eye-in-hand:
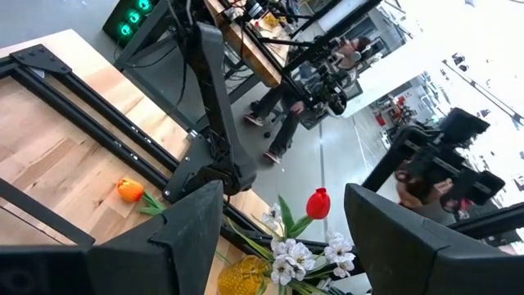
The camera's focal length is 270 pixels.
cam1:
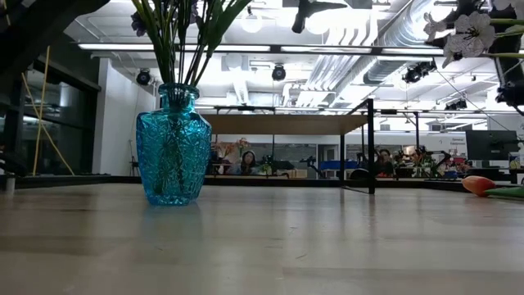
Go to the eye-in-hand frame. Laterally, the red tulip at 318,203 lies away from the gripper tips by 0.061 metres right.
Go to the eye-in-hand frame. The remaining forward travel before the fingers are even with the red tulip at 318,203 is 0.209 metres.
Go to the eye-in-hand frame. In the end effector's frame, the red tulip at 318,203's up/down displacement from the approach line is 0.132 metres down.
